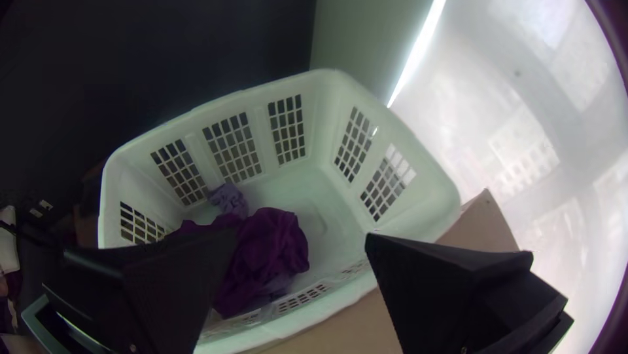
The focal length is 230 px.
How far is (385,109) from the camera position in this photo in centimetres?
39.4

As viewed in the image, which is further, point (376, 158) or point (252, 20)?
point (252, 20)

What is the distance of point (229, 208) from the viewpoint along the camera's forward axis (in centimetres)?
50.0

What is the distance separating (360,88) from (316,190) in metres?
0.283

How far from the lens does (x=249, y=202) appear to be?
0.571 metres

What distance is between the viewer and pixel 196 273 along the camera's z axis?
0.074m

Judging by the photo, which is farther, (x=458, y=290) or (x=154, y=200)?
(x=154, y=200)

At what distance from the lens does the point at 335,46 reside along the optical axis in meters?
0.854

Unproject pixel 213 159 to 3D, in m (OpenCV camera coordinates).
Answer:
(-0.197, -0.051, 0.498)

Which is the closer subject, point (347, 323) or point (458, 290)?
point (458, 290)

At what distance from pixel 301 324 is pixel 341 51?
952 millimetres

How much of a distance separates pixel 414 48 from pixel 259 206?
634mm

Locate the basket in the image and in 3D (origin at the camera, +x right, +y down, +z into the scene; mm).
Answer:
[320, 124], at (57, -141, 550)

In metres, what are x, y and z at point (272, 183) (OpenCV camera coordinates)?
(-0.068, 0.006, 0.597)

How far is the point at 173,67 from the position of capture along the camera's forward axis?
717 millimetres

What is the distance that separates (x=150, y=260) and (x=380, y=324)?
0.959 ft

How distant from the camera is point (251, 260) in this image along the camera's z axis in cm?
36.9

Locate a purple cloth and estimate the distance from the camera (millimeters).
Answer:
[271, 249], 388 millimeters

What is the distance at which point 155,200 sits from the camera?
1.468ft
